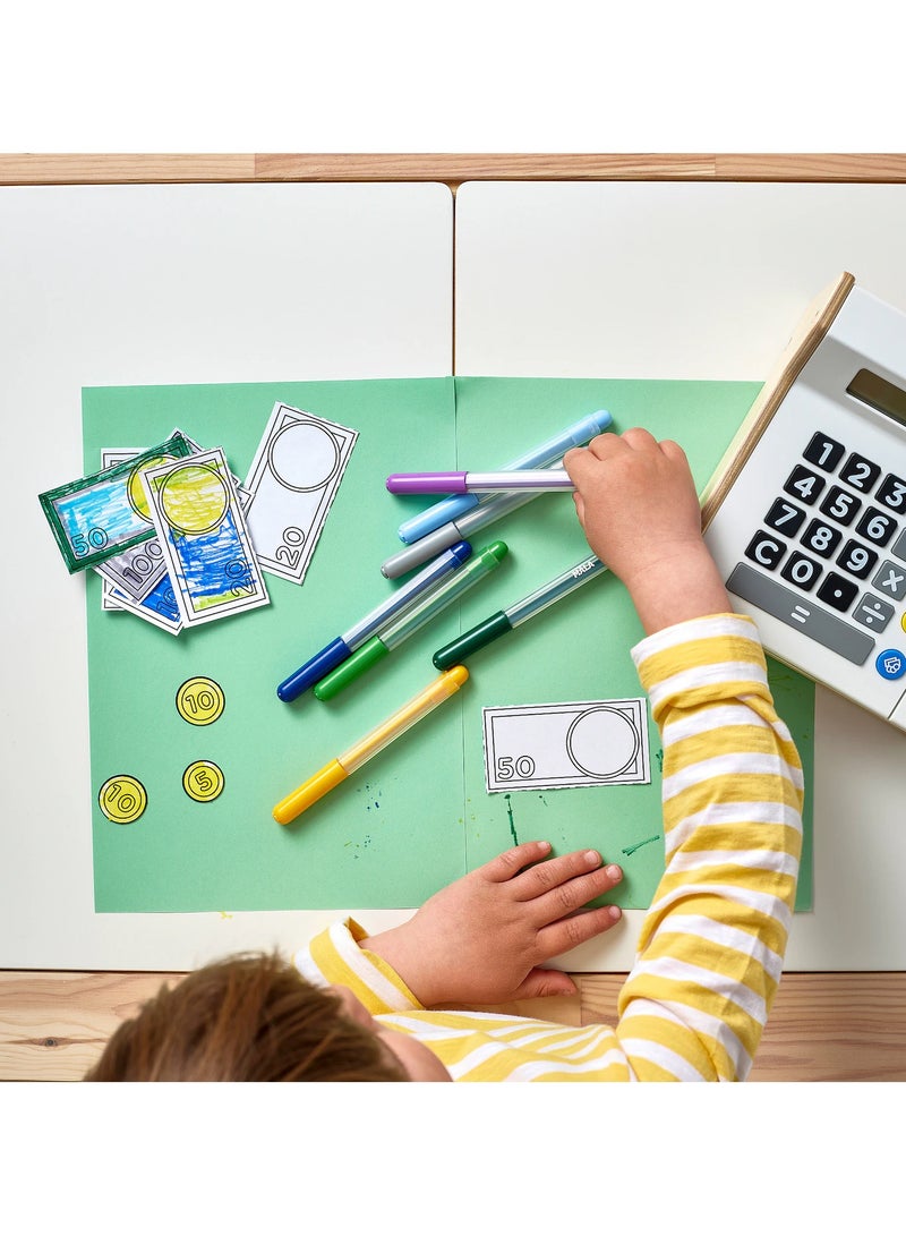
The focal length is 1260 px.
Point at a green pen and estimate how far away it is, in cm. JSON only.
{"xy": [410, 620], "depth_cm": 72.2}
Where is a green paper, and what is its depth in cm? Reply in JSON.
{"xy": [340, 586], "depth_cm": 72.9}
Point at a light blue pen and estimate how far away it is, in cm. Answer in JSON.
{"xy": [523, 462], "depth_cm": 71.7}
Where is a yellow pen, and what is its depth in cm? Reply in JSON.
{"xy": [369, 744], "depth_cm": 71.7}
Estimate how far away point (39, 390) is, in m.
0.74
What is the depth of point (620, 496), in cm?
69.0
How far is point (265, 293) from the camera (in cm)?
73.4
